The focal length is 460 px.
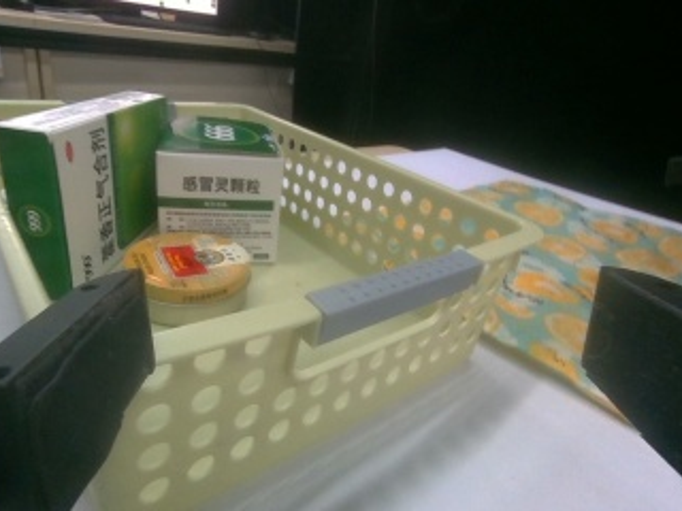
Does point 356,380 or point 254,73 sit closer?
point 356,380

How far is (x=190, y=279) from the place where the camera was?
0.244 m

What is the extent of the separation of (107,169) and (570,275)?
348mm

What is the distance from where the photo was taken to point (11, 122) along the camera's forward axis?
0.208 m

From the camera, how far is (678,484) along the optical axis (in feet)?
0.678

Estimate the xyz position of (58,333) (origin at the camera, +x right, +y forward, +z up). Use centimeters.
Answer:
(-4.0, 6.3, -1.1)

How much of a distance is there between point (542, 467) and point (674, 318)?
0.156m

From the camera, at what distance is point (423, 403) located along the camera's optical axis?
225 millimetres

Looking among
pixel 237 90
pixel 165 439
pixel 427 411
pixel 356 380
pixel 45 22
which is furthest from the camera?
pixel 237 90

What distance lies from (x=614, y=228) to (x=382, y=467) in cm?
42.7

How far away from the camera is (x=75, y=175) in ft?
0.744

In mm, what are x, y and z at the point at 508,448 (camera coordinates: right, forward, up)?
(75, 209, -86)

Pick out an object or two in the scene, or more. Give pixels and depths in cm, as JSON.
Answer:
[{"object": "grey handle", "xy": [393, 294], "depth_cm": 14.7}]

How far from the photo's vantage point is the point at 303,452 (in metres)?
0.187

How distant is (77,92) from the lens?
1353 millimetres

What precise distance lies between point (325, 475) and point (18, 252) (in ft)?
0.437

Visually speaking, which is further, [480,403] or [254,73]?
[254,73]

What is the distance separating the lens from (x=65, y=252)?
229 millimetres
